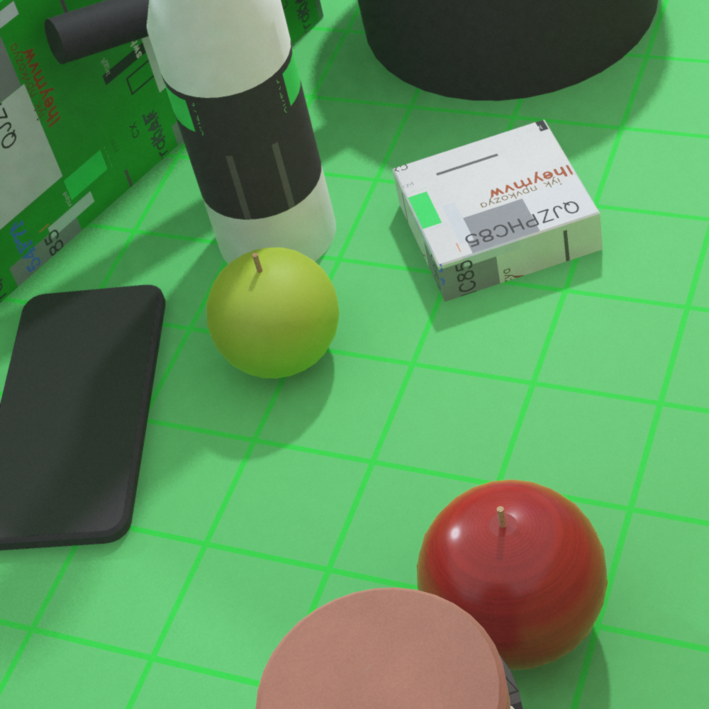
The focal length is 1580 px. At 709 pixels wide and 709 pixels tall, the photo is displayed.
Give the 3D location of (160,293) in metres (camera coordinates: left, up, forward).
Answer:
(0.095, 0.030, 0.769)

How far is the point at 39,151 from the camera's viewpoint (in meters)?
0.773

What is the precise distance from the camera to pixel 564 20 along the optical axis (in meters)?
0.796

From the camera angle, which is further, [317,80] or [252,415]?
[317,80]

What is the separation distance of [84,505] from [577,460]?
21.5cm

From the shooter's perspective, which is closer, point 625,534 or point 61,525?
point 625,534

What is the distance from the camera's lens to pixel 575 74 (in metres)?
0.824

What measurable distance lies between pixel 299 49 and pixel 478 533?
15.73 inches

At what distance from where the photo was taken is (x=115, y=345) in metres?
0.750

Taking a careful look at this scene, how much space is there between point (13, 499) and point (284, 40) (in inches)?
9.28

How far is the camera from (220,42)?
0.669 m

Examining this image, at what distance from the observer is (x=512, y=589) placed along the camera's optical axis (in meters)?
0.566

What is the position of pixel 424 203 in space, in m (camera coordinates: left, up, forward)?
(-0.033, 0.072, 0.753)

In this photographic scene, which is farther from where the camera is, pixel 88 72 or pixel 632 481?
pixel 88 72

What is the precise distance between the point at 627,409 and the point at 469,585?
150 mm

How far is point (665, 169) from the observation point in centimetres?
77.7

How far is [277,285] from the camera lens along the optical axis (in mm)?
693

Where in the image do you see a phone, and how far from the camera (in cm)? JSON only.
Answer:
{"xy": [76, 415], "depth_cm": 72.5}
